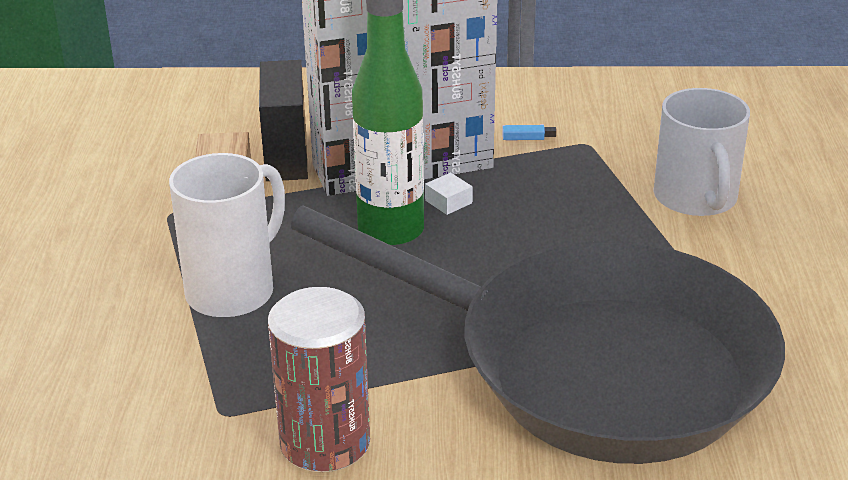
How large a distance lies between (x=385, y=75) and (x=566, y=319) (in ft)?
0.82

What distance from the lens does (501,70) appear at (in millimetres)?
1467

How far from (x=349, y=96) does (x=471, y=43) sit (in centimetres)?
12.0

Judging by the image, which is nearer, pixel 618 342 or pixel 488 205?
pixel 618 342

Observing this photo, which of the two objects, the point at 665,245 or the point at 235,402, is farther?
the point at 665,245

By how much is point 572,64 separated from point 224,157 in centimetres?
218.4

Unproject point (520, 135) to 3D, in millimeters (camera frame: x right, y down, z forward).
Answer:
(96, -104, 1338)

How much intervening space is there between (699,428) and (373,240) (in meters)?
0.30

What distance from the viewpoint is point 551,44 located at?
3288mm

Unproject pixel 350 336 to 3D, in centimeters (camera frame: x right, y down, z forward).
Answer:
(-4.9, 6.5, 90.2)

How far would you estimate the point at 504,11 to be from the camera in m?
3.44

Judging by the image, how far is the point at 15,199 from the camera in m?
1.26

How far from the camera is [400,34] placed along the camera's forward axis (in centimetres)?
110.1

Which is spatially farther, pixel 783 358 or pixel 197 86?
pixel 197 86

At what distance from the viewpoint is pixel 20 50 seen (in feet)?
8.83

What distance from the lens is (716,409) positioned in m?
1.01

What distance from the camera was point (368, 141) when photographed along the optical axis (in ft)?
3.74

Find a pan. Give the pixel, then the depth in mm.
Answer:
(602, 341), 1075 mm

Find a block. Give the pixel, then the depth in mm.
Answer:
[448,193], 1230 mm
